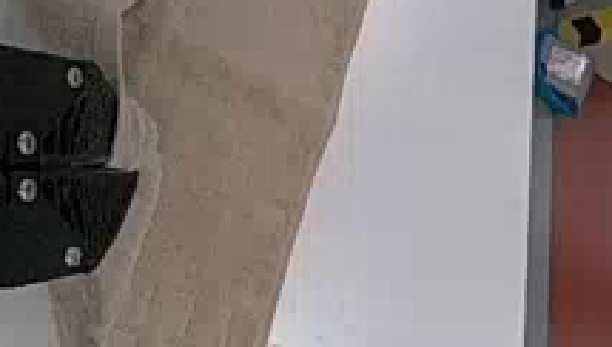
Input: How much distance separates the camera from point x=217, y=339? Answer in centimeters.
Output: 38.8 cm from the camera.
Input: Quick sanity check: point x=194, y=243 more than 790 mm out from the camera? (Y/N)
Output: N
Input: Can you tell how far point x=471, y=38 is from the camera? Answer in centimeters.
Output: Around 59.8 cm.
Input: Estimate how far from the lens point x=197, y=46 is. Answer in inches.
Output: That's 15.7 in.
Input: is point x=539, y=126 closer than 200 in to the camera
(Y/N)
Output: Y
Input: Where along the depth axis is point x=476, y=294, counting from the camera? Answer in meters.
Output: Depth: 0.568 m.
